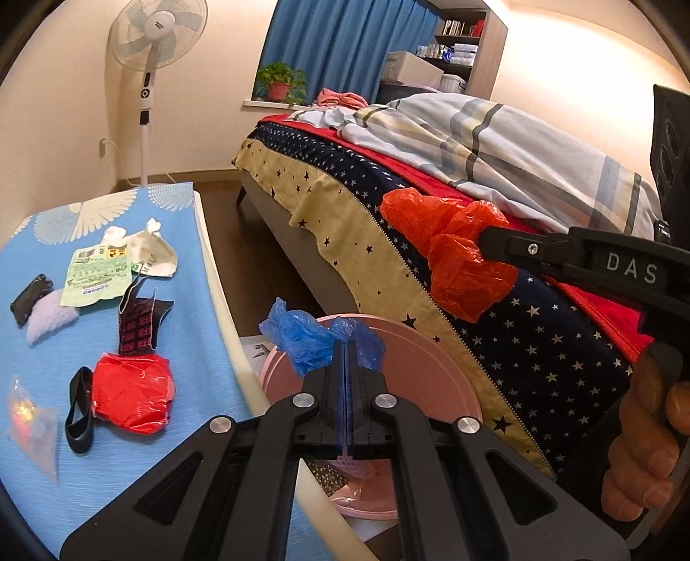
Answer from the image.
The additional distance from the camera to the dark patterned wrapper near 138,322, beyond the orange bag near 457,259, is 4.2 cm.
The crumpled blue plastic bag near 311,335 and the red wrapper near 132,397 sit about 14.2 cm from each other.
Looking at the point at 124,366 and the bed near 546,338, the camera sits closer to the point at 124,366.
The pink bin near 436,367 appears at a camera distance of 32.5 cm.
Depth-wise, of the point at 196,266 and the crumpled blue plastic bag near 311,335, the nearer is the crumpled blue plastic bag near 311,335.
